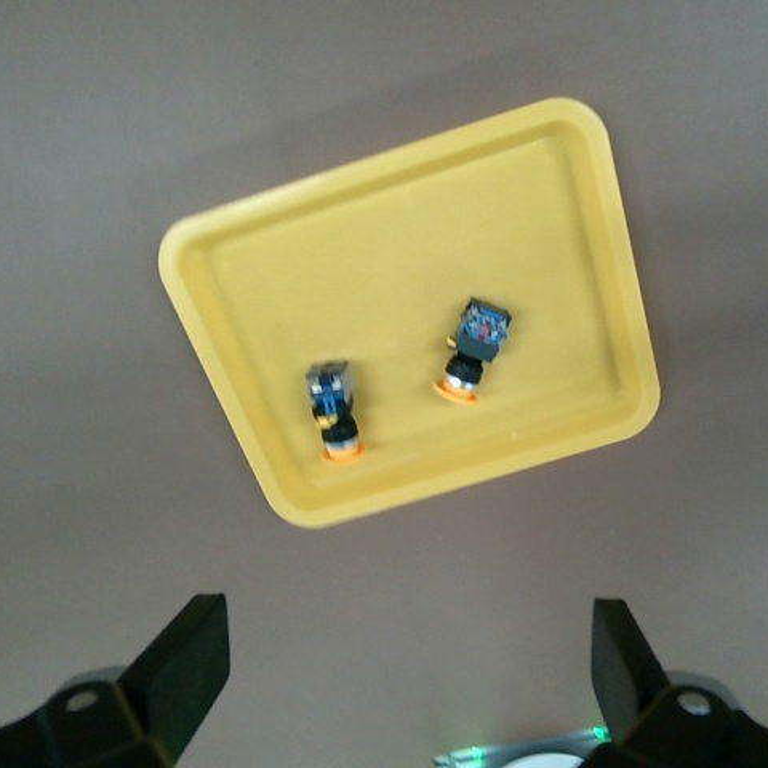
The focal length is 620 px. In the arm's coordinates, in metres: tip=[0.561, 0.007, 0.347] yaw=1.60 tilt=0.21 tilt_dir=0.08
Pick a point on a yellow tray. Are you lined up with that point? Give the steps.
Yellow tray: pixel (356, 263)
Spot straight below the gripper: (434, 318)
Error right in the picture ≈ -0.059 m
Error up in the picture ≈ 0.046 m
Picture right, in the arm's axes = (cos(yaw), sin(yaw)) = (cos(1.60), sin(1.60)) = (-0.029, 1.000)
Picture up, in the arm's axes = (-sin(yaw), cos(yaw)) = (-1.000, -0.029)
Move = error right * picture right + error up * picture up = -0.059 * (-0.029, 1.000) + 0.046 * (-1.000, -0.029) = (-0.044, -0.060) m
Goal = tip + move = (0.561, 0.007) + (-0.044, -0.060) = (0.517, -0.053) m
Length of the move = sqrt((-0.044)^2 + (-0.060)^2) = 0.074 m
Lined up (within 0.02 m)? 0.074 >= 0.02, so no
